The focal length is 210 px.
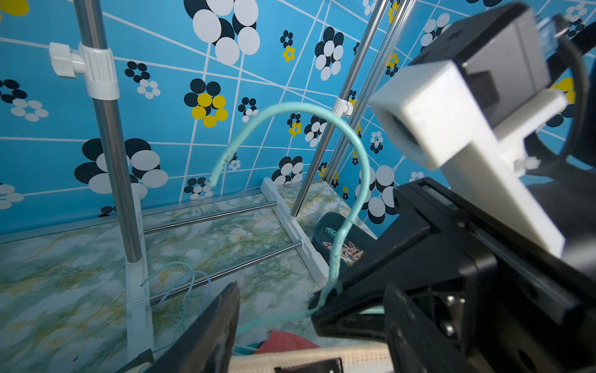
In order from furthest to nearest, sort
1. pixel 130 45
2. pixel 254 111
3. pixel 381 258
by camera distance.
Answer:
pixel 254 111, pixel 130 45, pixel 381 258

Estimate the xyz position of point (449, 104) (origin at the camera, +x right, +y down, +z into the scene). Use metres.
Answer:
(0.045, -0.021, 0.067)

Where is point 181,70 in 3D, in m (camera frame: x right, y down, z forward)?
(-0.272, -0.211, 0.449)

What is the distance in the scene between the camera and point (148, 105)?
1.472ft

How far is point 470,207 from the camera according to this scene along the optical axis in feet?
0.35

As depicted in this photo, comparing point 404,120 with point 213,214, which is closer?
point 404,120

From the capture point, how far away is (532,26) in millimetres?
61

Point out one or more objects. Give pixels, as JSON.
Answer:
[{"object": "mint wire hanger", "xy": [322, 111]}]

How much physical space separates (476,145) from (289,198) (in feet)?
2.47

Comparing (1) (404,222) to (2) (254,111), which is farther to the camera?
(2) (254,111)

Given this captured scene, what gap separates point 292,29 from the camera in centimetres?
53.7

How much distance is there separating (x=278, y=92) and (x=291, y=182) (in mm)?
402

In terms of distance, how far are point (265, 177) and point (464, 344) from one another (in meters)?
0.75

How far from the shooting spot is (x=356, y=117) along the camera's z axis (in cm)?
87.4

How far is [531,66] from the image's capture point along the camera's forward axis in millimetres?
63

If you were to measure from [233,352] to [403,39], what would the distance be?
35.86 inches

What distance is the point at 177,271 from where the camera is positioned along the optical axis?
468 millimetres

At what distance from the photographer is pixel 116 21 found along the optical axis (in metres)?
0.36
